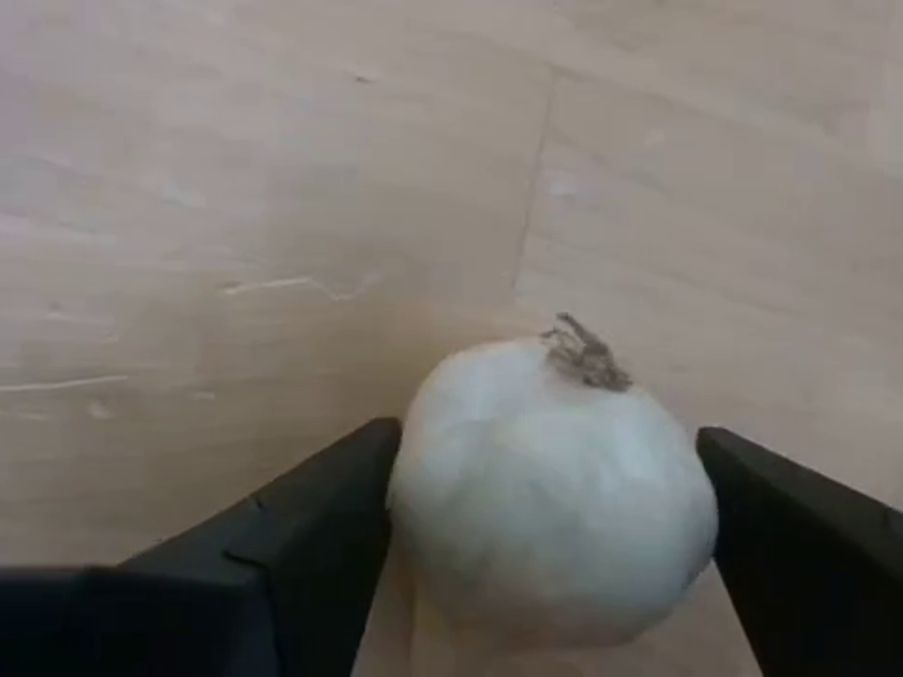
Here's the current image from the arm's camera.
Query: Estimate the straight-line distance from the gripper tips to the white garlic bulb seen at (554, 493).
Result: roughly 2.8 cm
